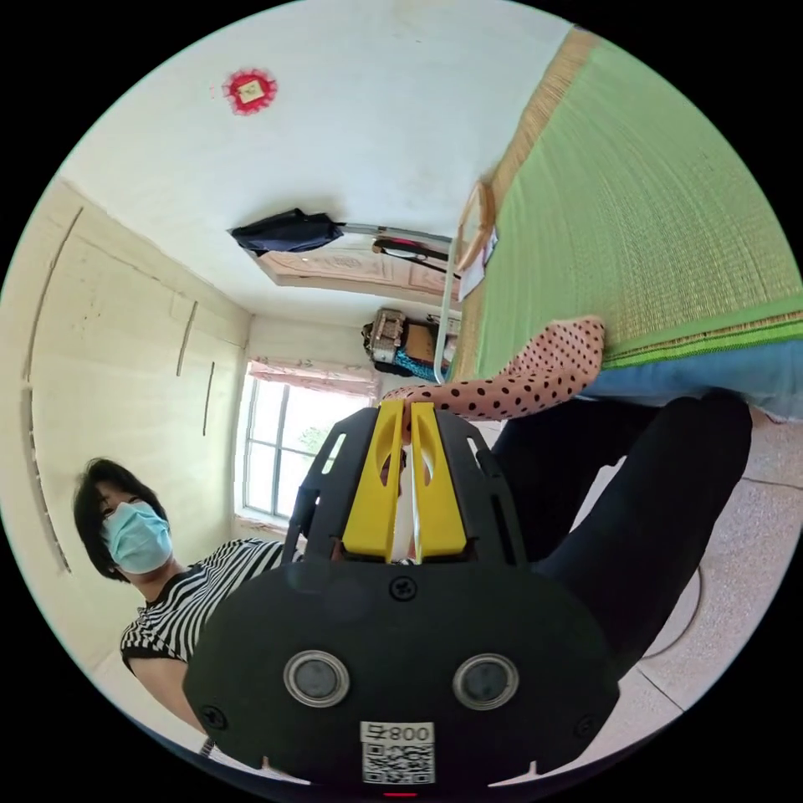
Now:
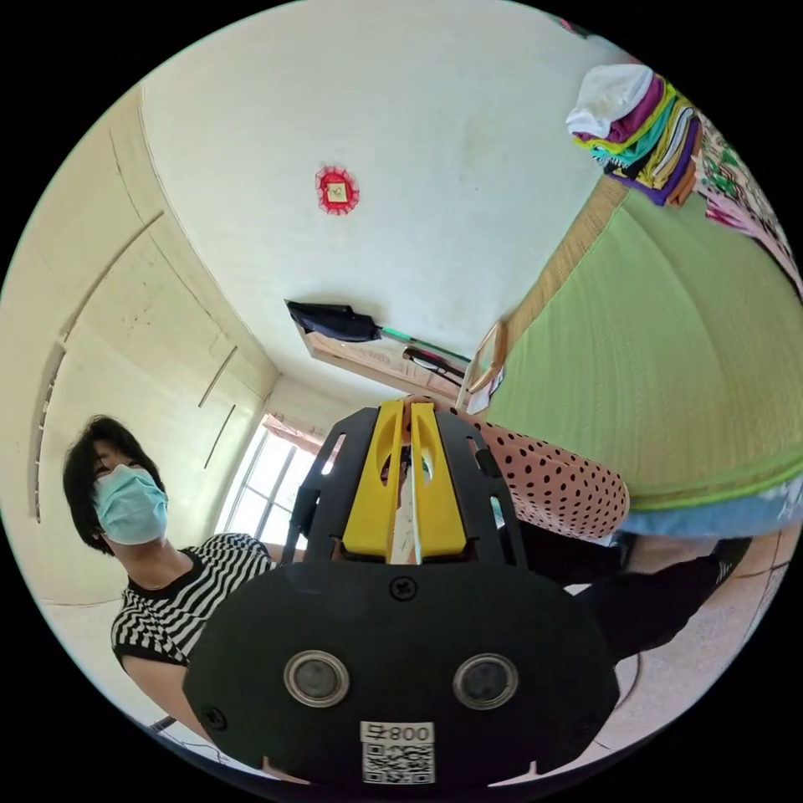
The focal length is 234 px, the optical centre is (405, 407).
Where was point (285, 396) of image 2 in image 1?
[263, 337]
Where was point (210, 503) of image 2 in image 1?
[220, 469]
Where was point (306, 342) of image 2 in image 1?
[266, 270]
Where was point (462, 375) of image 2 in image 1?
[445, 258]
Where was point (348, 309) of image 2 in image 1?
[297, 213]
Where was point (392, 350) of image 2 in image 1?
[360, 249]
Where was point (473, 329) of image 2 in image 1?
[449, 201]
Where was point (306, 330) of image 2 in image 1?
[259, 253]
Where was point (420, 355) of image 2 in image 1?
[392, 244]
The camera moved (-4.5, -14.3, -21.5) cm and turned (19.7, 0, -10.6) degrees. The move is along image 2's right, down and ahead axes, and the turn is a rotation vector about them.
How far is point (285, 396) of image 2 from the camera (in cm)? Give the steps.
In image 1: (263, 337)
Lens distortion: too large to triangulate
Depth ≈ 342.4 cm
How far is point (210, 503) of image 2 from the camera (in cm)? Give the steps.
In image 1: (220, 469)
Lens distortion: too large to triangulate
Depth ≈ 261.7 cm
